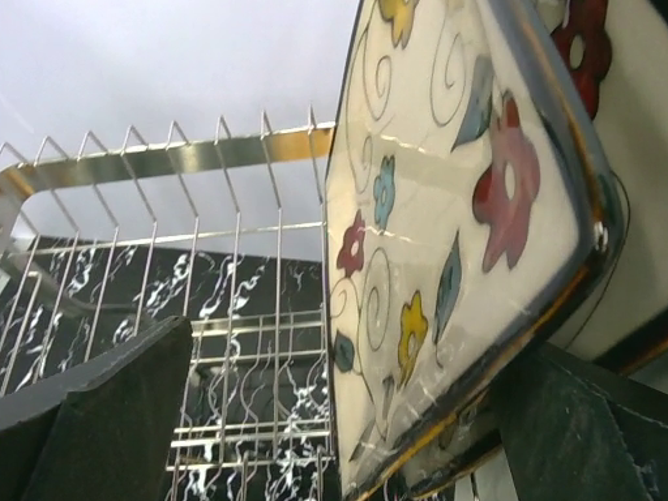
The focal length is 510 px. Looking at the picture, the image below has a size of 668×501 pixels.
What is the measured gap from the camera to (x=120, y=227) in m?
0.761

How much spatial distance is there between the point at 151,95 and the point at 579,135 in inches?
20.45

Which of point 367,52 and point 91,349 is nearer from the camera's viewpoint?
point 367,52

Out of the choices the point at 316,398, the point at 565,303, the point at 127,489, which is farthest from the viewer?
the point at 316,398

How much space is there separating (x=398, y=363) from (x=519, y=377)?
0.073 metres

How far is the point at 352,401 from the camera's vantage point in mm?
242

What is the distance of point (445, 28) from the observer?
0.520ft

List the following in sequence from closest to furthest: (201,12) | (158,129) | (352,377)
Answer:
(352,377), (201,12), (158,129)

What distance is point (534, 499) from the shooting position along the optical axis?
0.108 meters

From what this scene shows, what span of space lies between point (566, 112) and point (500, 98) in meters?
0.027

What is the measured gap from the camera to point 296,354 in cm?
65.0

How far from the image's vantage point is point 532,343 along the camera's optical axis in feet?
0.307

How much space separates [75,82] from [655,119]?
0.561 m

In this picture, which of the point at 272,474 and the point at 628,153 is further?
the point at 272,474

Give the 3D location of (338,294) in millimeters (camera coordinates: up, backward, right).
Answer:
(-25, -288, 3)

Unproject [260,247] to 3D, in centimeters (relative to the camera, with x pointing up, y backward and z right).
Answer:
(0.4, -73.9, -10.6)

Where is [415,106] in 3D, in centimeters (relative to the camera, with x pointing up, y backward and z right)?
(5.3, -18.7, 3.0)

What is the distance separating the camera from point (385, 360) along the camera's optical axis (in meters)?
0.208

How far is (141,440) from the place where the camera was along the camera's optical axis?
0.113 m

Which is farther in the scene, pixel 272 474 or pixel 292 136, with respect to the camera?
pixel 272 474

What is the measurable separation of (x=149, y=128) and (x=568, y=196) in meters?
0.557

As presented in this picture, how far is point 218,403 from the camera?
0.627 m

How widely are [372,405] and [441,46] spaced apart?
14.4cm
